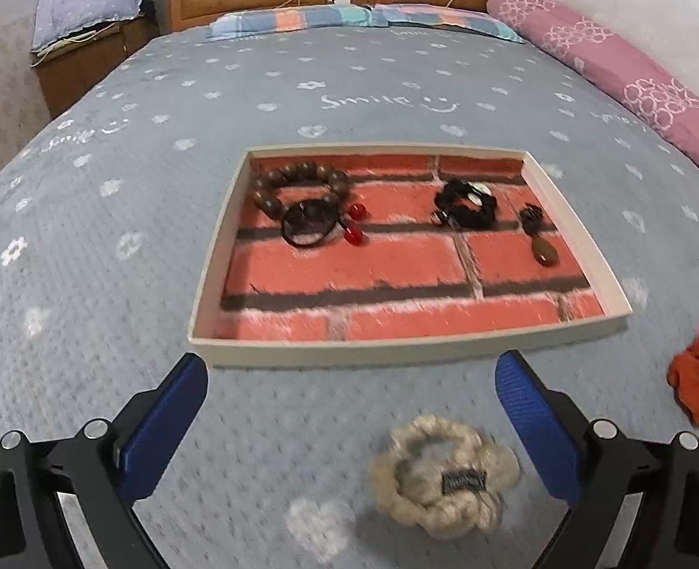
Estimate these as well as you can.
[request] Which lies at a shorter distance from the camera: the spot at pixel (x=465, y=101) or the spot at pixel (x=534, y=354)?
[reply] The spot at pixel (x=534, y=354)
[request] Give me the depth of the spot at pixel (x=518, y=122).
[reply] 50.8 centimetres
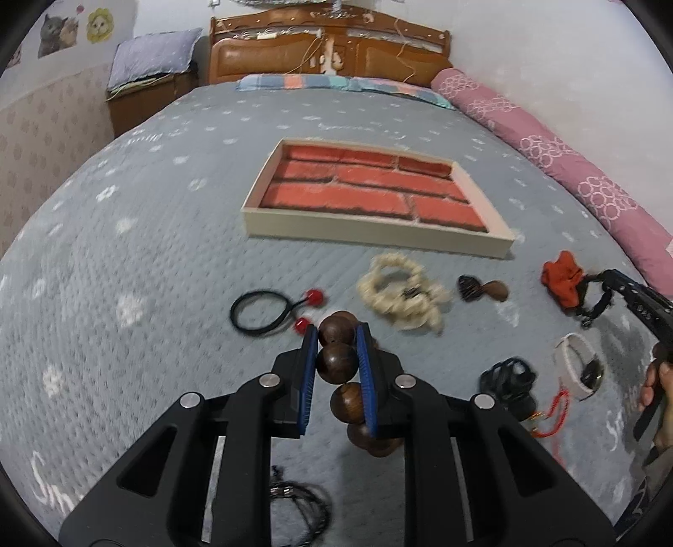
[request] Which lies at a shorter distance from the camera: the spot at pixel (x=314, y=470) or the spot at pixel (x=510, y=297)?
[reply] The spot at pixel (x=314, y=470)
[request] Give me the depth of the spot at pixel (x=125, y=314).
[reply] 18.4 centimetres
